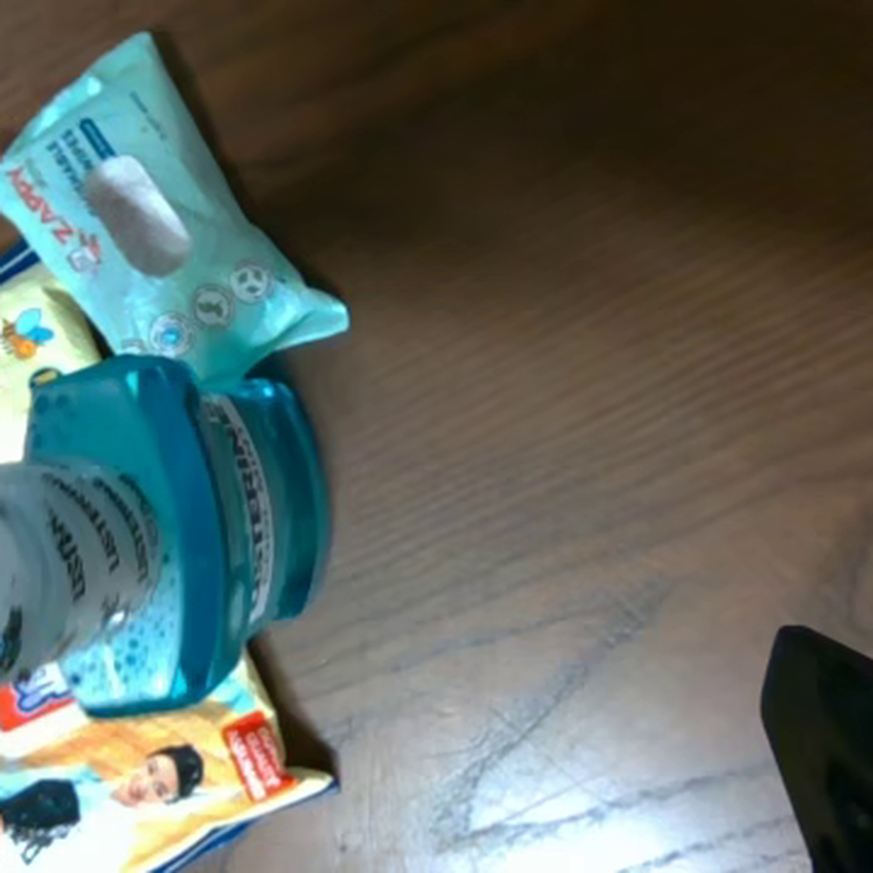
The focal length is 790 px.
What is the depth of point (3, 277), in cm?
27.6
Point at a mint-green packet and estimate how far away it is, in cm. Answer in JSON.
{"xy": [105, 183], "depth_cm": 25.1}
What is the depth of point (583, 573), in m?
0.26
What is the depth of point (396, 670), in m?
0.27
